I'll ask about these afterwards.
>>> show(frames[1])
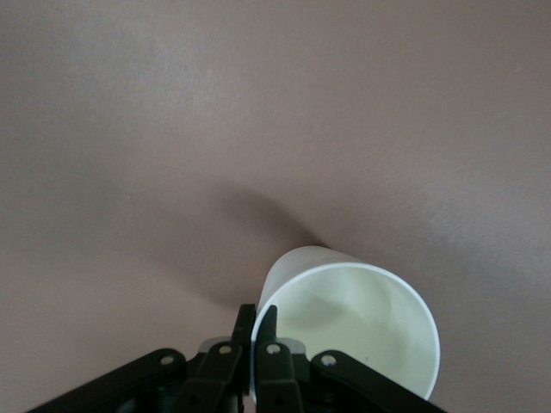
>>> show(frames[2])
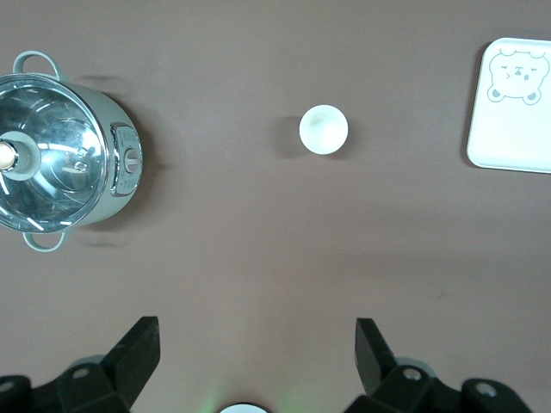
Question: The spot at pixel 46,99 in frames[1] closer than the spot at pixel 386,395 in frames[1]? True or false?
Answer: false

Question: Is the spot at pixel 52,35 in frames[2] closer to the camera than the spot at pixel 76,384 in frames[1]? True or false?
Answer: false

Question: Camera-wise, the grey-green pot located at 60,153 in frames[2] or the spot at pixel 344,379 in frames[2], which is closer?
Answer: grey-green pot located at 60,153 in frames[2]

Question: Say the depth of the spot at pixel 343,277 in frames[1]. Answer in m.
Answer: 0.210

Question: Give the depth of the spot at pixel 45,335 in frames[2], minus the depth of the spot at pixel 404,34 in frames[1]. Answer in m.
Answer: 0.508

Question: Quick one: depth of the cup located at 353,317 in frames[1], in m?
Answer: 0.202

